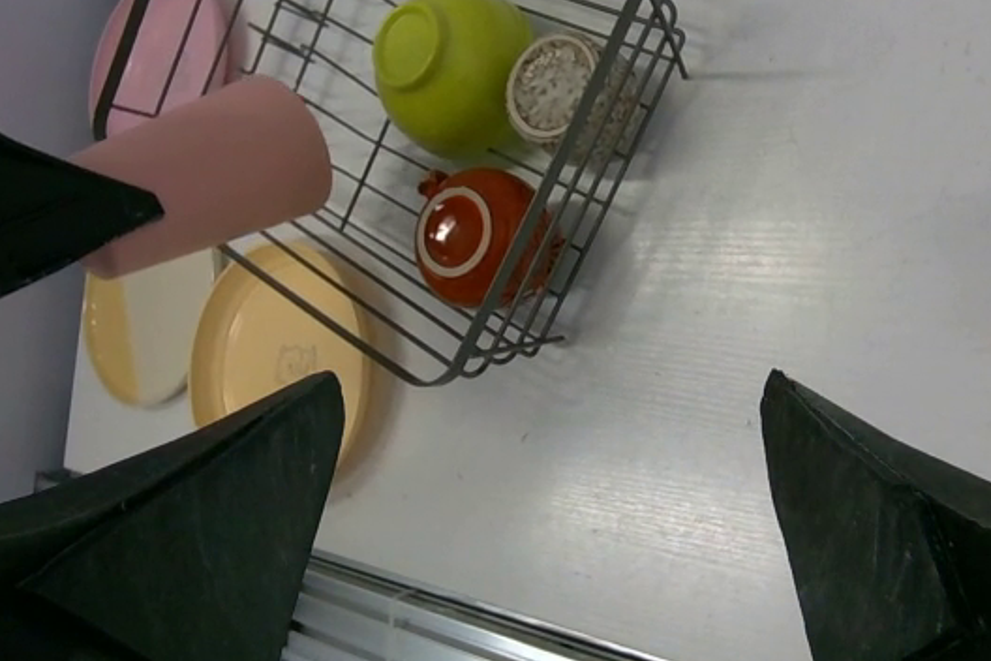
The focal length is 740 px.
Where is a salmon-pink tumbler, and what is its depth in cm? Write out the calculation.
Pixel: (235, 164)
Edge pixels: (173, 109), (217, 242)
Size in pixels = √((217 - 173)² + (242 - 109)²) = 140 px
Physical size ≈ 7.3 cm
Distance = focal length × physical size / size in pixels = 740 × 7.3 / 140 = 38.6 cm
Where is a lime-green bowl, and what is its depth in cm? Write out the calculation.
Pixel: (449, 47)
Edge pixels: (373, 55), (506, 80)
Size in pixels = √((506 - 373)² + (80 - 55)²) = 135 px
Physical size ≈ 8.5 cm
Distance = focal length × physical size / size in pixels = 740 × 8.5 / 135 = 46.6 cm
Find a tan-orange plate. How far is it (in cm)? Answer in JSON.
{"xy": [256, 344], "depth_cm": 59.9}
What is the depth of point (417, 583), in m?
0.50
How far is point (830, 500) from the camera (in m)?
0.11
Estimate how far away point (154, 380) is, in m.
0.67
